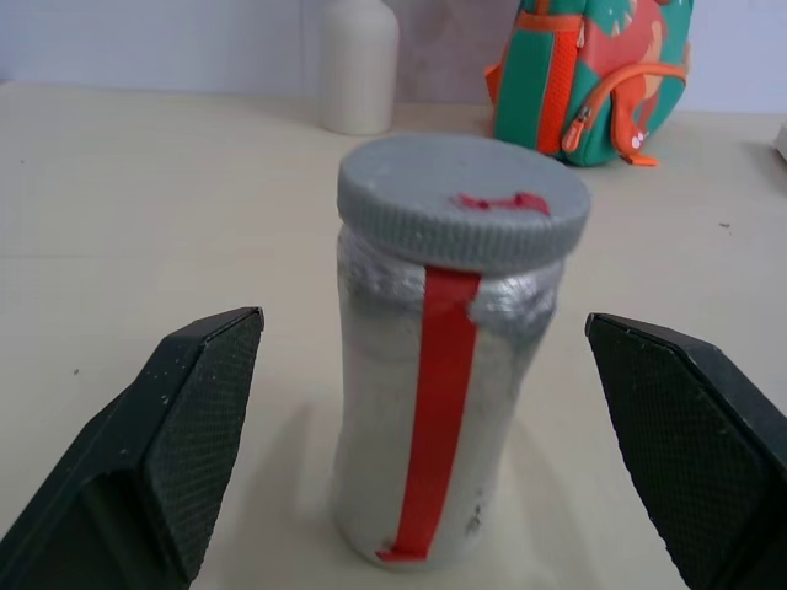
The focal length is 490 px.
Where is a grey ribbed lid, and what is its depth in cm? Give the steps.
Position in the image: (402, 184)
Edge pixels: (338, 181), (584, 222)
Apparent span = √((584 − 338)² + (222 − 181)²) = 249 px
True span ≈ 4.0 cm
Distance = focal length × true span / apparent span = 490 × 4.0 / 249 = 7.9 cm
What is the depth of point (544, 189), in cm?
8.2
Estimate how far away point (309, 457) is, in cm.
14.5
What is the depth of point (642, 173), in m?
0.418
